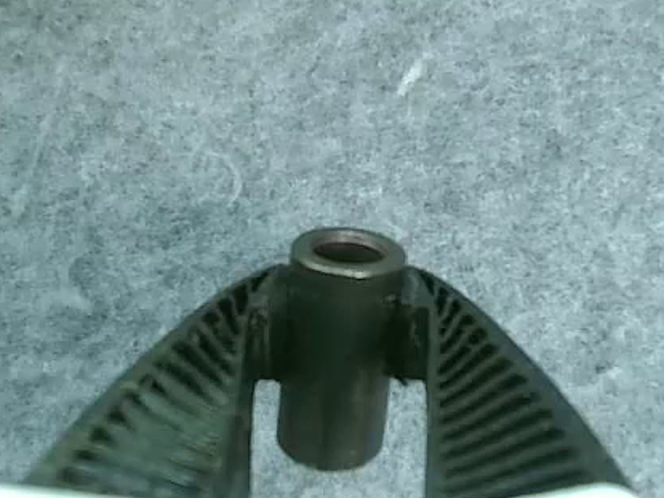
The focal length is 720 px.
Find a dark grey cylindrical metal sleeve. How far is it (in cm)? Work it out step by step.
Pixel: (343, 277)
Edges: (319, 468), (349, 230)
Span in pixels = sqrt((349 - 319)^2 + (468 - 230)^2) = 240 px
Actual span ≈ 3.9 cm
Depth = focal length * actual span / span in pixels = 720 * 3.9 / 240 = 11.7 cm
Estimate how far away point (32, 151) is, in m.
0.203
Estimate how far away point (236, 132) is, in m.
0.195
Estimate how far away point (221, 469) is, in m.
0.081
